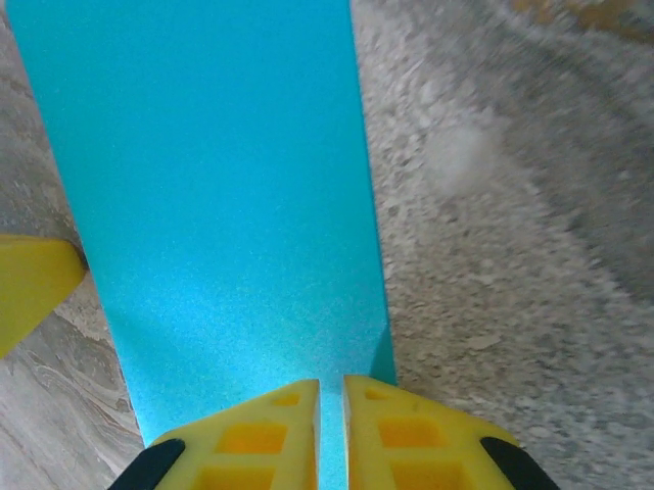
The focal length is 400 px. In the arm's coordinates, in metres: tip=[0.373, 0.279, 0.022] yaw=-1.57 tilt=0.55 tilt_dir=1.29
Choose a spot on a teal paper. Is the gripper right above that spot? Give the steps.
Teal paper: pixel (202, 119)
Where the gripper would land: (340, 387)
Error right in the picture ~ -0.032 m
Error up in the picture ~ 0.063 m
Picture right, in the arm's axes = (cos(yaw), sin(yaw)) = (cos(-1.57), sin(-1.57)) = (0.001, -1.000)
Picture up, in the arm's axes = (-sin(yaw), cos(yaw)) = (1.000, 0.001)
Move = error right * picture right + error up * picture up = -0.032 * (0.001, -1.000) + 0.063 * (1.000, 0.001) = (0.063, 0.032) m
Target = tip + move = (0.373, 0.279) + (0.063, 0.032) = (0.436, 0.311) m
Length of the move = sqrt(0.063**2 + 0.032**2) = 0.071 m
Lined up (within 0.02 m)? 0.071 >= 0.02, so no
